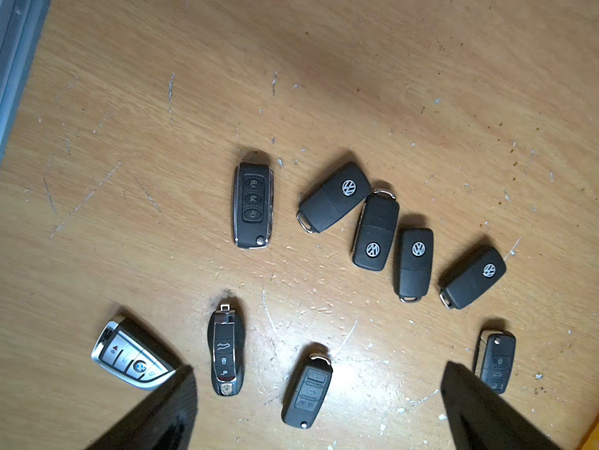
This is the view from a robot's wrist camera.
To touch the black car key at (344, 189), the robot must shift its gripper two centimetres right, two centimetres up and fifteen centimetres forward.
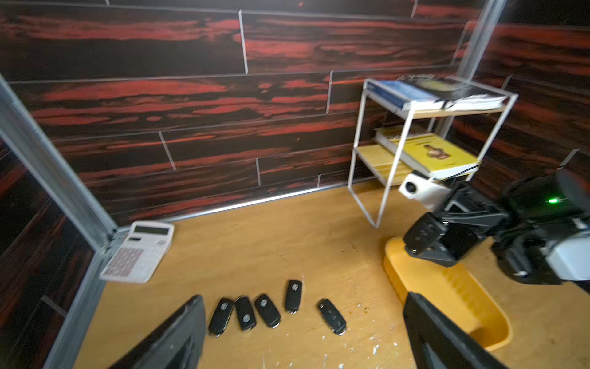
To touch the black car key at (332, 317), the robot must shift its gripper six centimetres right, thirty-four centimetres down and twenty-one centimetres forward.
